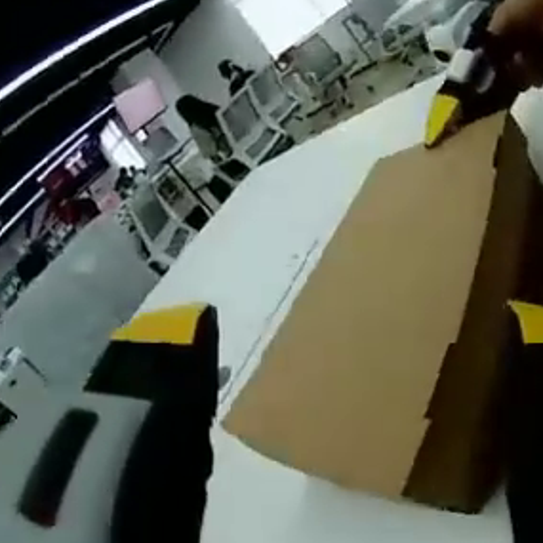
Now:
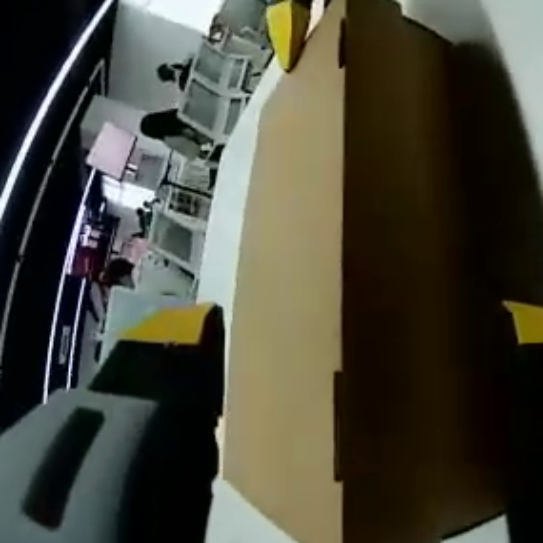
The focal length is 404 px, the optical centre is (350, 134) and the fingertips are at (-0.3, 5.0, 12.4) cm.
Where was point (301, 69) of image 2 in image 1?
[443, 151]
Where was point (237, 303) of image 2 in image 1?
[295, 303]
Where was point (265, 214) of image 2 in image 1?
[355, 242]
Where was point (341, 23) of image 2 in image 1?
[498, 138]
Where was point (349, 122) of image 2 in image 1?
[495, 204]
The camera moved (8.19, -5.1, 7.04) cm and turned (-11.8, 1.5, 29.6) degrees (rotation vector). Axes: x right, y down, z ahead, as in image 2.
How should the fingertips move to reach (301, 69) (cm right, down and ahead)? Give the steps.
Match in image 1: (443, 151)
Lens distortion: small
Corrected for the turn = (443, 151) rotated by (11.8, -1.5, -29.6) degrees = (409, 24)
Parallax in x = 409 - 301 = 108 px
Pixels from centre = 409 - 350 = 59 px
Depth = (focal length * move right - pixels from centre * move ahead) / parallax = (404 * 8.19 - 59 * 7.04) / 108 = (3308.76 - 415.36) / 108 = 2893.4 / 108 = 26.8 cm
Right of the camera = (x - centre x) * depth / focal length = (301 - 350) * 26.8 / 404 = -3.3 cm
Down from the camera = (y - centre y) * depth / focal length = (69 - 134) * 26.8 / 404 = -4.3 cm
From the fingertips = (right, down, depth) - fingertips = (-3.3, -4.3, 26.8) - (-0.3, 5.0, 12.4) = (-3.0, -9.3, 14.4) cm
Is that point where the fingertips would close? no
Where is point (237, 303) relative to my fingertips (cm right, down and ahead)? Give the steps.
Match in image 1: (295, 303)
Lens distortion: too large to triangulate
Depth by eye ~ 24.7 cm
Right of the camera ~ -7.6 cm
Down from the camera ~ 11.4 cm
From the fingertips = (right, down, depth) - fingertips = (-7.6, 11.4, 24.7) - (-0.3, 5.0, 12.4) = (-7.3, 6.4, 12.3) cm
Is that point where the fingertips would close? no
